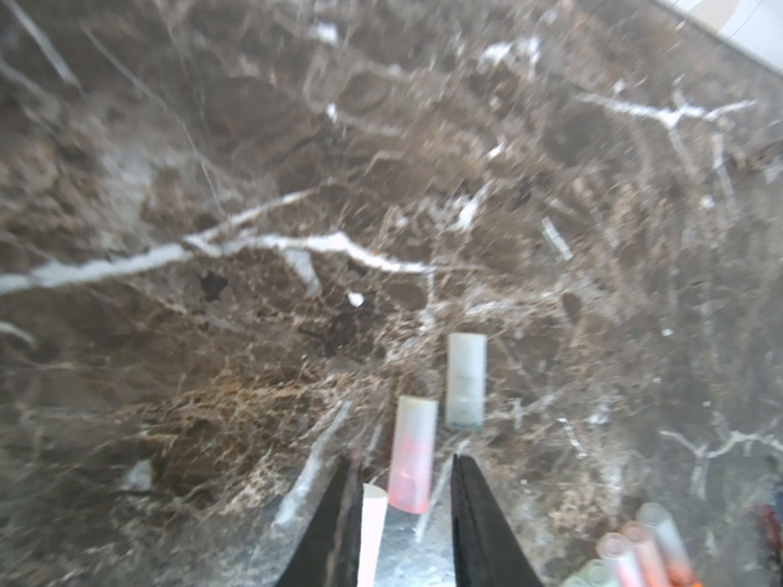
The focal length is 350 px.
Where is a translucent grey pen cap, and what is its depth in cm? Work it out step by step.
Position in the image: (465, 346)
Edges: (447, 379), (485, 381)
Span in pixels = sqrt((485 - 447)^2 + (381 - 379)^2) = 38 px
Real span ≈ 1.6 cm
Depth = focal length * real span / span in pixels = 350 * 1.6 / 38 = 14.7 cm
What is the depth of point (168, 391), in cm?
10.9
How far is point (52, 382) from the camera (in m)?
0.098
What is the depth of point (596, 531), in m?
0.178
